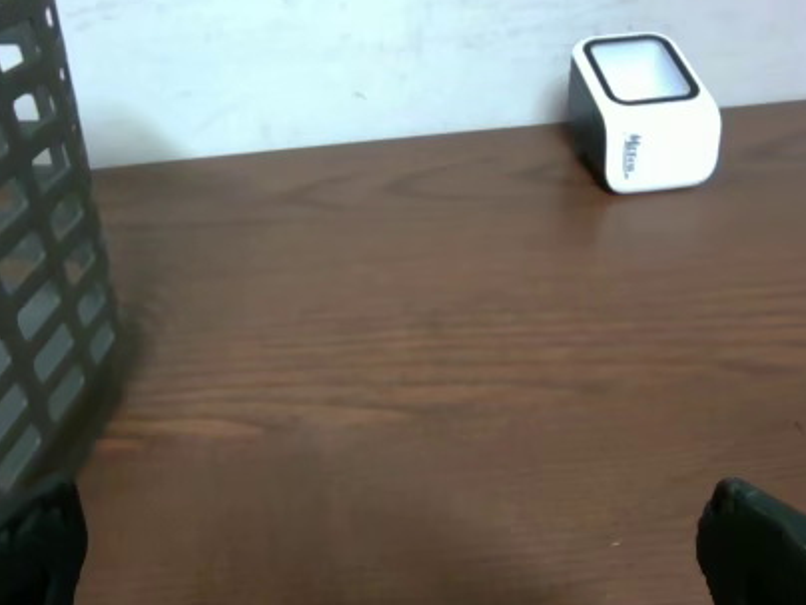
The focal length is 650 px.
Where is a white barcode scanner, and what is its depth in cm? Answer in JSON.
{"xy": [643, 104], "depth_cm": 45.6}
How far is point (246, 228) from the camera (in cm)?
48.0
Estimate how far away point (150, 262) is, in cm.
45.0
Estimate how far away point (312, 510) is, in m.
0.280
